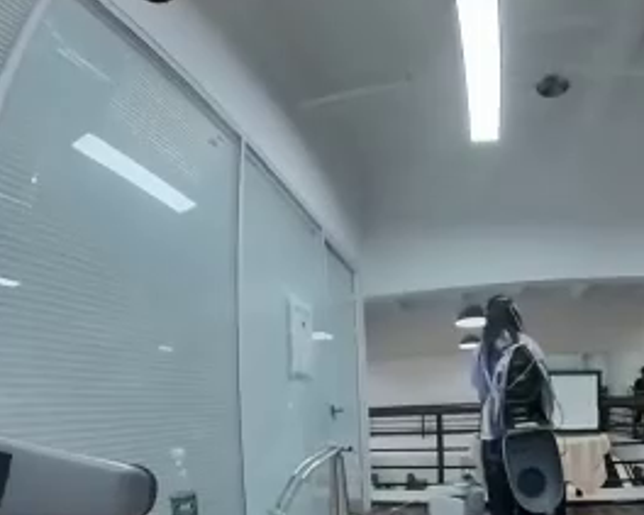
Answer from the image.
Would you say pixel (281, 250) lies more than 100 cm from where the camera is? Reply YES or NO.
Answer:
YES.
Range to pixel (332, 169) (cm)? Just the number.
Answer:
348
What is the true 3D distance from pixel (574, 421) to pixel (398, 213) (cm)? Just the number.
Answer:
270
pixel (293, 96) or pixel (518, 186) nearer to camera
Answer:
pixel (293, 96)
What's the depth to pixel (574, 421) (cm)? Just the number.
Answer:
204
how far away is pixel (398, 213) from the camera in this shot
Give it in cm. Just the number.
Answer:
408
Distance of pixel (552, 262) from camera < 760 cm? Reply YES or NO.
Answer:
YES.
Distance from pixel (293, 96) to pixel (281, 250) (cm)? Just the number.
Answer:
133
